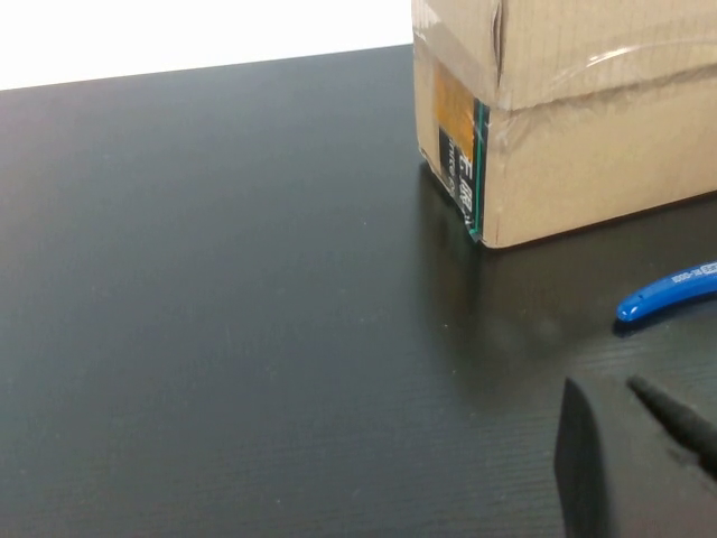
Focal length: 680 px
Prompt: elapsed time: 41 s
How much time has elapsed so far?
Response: 41 seconds have elapsed.

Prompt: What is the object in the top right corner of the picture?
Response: It is a brown cardboard box with clear tape on it.

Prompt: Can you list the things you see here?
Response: Cardboard box, blue curved object, dark tabletop, gripper tips

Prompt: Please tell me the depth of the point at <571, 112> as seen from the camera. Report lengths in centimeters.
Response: 29.8 cm, roughly.

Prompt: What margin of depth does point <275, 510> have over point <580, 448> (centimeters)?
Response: Approximately 15.6 cm.

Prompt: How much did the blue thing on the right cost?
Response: I can't tell its price from a photo.

